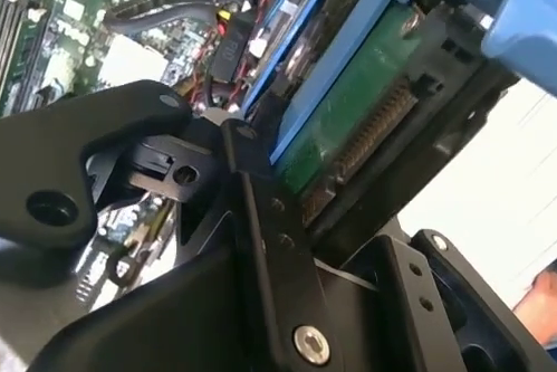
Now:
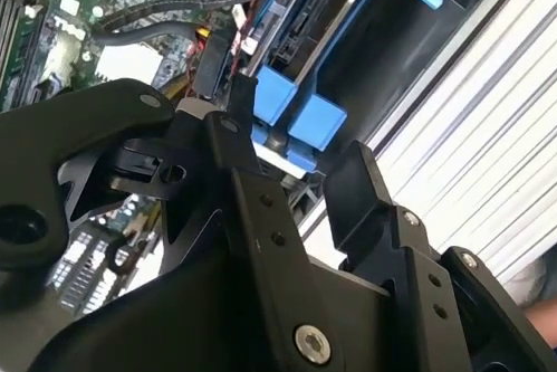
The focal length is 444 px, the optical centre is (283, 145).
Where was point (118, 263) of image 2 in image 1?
[119, 274]
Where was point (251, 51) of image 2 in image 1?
[259, 54]
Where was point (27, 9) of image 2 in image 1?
[30, 13]
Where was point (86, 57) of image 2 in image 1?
[89, 62]
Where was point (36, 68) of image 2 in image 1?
[37, 74]
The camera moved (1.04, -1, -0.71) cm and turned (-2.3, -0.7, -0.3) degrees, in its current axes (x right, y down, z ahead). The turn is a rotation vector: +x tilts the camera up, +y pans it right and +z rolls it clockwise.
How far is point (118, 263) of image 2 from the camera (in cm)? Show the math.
In image 1: (119, 274)
Lens distortion: small
Corrected for the turn = (119, 274) rotated by (2.3, 0.7, 0.3) degrees = (126, 254)
Disparity in y = 254 - 263 = -9 px, too small to triangulate
Depth ≈ 41.2 cm
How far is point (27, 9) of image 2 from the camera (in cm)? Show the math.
In image 1: (30, 13)
Lens distortion: small
Corrected for the turn = (30, 13) rotated by (2.3, 0.7, 0.3) degrees = (35, -7)
Disparity in y = -7 - 9 = -16 px
Pixels from centre = -7 - 145 = -152 px
Depth = (focal length * move down - pixels from centre * move ahead) / disparity = (444 * (-1) - (-152) * (-0.71)) / (-16) = (-444 - 107.92) / (-16) = -551.92 / (-16) = 34.5 cm
